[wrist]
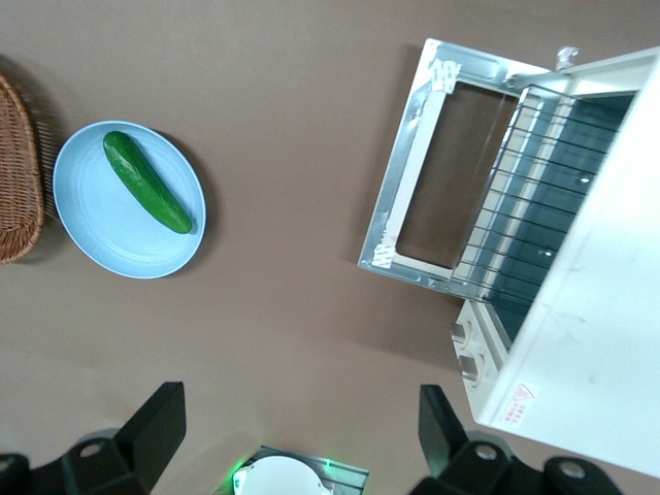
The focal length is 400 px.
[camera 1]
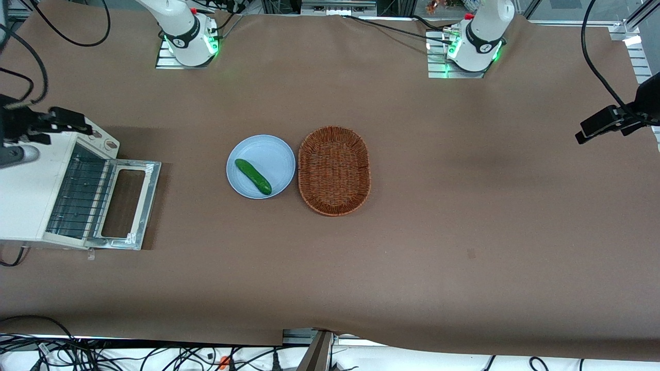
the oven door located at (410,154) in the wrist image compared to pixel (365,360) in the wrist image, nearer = oven door located at (410,154) in the wrist image
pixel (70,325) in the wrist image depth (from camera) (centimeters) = 66.9
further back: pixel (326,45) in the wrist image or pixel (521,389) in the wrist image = pixel (326,45) in the wrist image
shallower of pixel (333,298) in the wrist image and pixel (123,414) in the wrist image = pixel (333,298) in the wrist image
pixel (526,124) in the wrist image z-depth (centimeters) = 45.1
